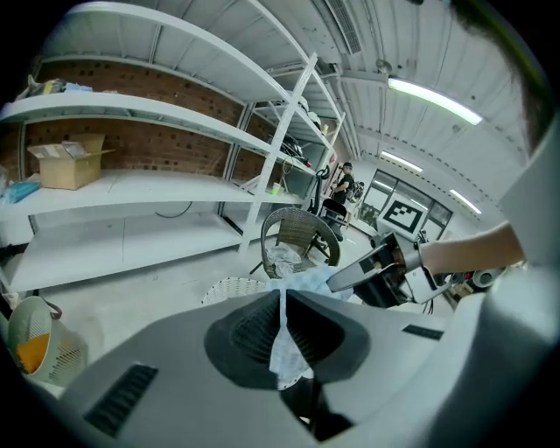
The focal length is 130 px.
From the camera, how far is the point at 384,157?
3.64 meters

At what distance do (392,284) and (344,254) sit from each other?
2373mm

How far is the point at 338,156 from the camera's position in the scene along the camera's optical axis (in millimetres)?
3556

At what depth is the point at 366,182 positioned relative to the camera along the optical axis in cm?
439.7

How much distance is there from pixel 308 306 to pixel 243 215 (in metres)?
1.69

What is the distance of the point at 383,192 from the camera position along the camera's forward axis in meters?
4.14

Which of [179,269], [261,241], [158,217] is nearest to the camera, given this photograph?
[261,241]

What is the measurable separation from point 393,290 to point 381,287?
1.9 centimetres

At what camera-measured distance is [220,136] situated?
101.5 cm

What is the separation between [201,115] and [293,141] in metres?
1.00

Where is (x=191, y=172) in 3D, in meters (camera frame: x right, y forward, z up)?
(-0.876, 1.108, 0.524)

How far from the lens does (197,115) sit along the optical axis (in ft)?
1.49

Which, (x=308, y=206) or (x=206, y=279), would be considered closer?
(x=206, y=279)

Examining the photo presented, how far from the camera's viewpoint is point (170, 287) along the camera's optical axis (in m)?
0.68

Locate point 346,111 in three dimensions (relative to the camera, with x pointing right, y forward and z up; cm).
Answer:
(126.5, 189.9, 219.3)

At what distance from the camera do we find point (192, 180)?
0.90m

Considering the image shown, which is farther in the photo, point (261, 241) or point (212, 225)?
point (212, 225)

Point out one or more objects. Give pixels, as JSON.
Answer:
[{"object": "cloth", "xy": [286, 337]}, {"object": "cardboard box", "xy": [66, 161]}]
